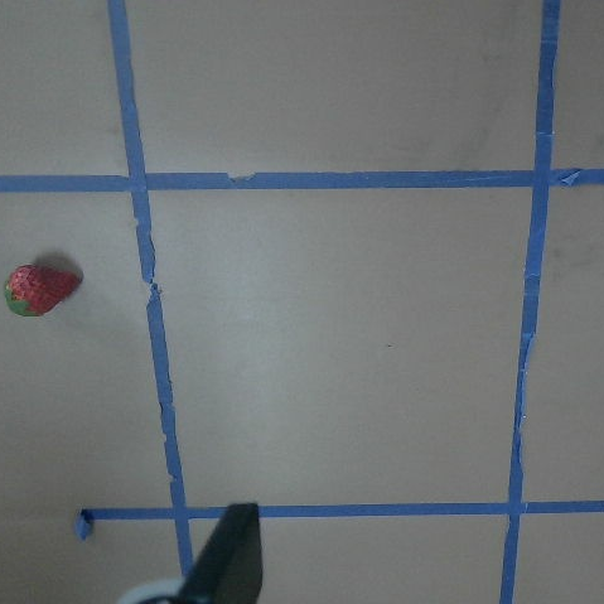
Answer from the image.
To get my fingers lined up with the strawberry seen at (x=37, y=289), which way and how far do I move sideways?
A. left: 22.2 cm
B. right: 22.2 cm
Answer: A. left: 22.2 cm
Figure out if the end effector must move up or down in its own image frame to point at the strawberry seen at (x=37, y=289).
A. down
B. up
Answer: B. up
By how much should the gripper move forward to bring its tips level with the strawberry seen at (x=37, y=289)?
A. 11.8 cm
B. 18.7 cm
Answer: B. 18.7 cm
